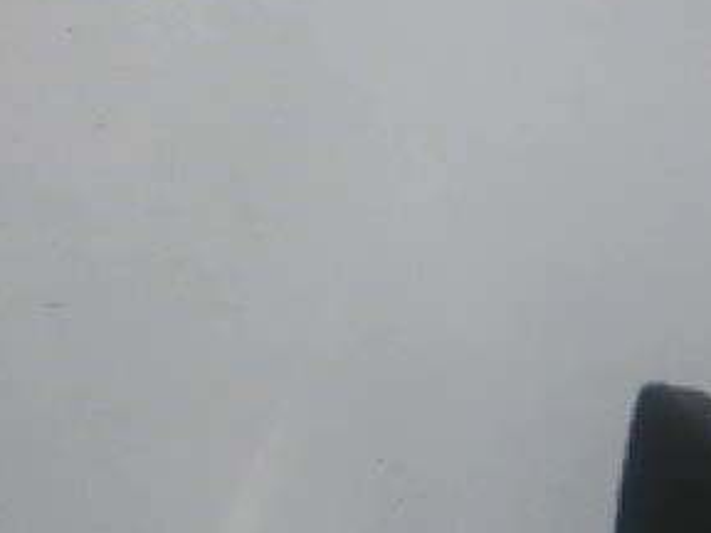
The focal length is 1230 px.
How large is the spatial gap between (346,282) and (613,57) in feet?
0.515

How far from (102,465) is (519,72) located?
225mm

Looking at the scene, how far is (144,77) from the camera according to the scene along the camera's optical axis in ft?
1.537

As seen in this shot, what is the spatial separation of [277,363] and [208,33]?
6.10 inches

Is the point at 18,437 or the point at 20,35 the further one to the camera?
the point at 20,35

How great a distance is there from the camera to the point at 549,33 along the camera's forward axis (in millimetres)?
500

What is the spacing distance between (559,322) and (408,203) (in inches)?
2.65

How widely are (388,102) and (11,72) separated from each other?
0.481 ft

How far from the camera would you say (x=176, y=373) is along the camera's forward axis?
1.292ft

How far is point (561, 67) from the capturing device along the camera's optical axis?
488 mm

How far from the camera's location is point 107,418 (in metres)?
0.383

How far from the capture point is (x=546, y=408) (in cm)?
39.7

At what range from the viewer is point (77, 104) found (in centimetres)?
45.8

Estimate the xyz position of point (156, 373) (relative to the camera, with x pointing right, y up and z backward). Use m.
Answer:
(-0.063, -0.034, -0.393)

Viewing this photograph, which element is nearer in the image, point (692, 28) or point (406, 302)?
point (406, 302)

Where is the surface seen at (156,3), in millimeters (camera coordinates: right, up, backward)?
(-81, 107, -492)

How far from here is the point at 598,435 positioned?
39.4cm

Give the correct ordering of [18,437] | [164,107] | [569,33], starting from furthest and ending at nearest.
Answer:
[569,33]
[164,107]
[18,437]

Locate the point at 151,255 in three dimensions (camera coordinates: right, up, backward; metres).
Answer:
(-0.070, 0.004, -0.420)

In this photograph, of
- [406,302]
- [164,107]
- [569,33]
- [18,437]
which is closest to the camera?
[18,437]

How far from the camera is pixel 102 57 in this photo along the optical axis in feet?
1.552

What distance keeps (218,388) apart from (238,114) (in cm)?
11.8

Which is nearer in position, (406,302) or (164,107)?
(406,302)
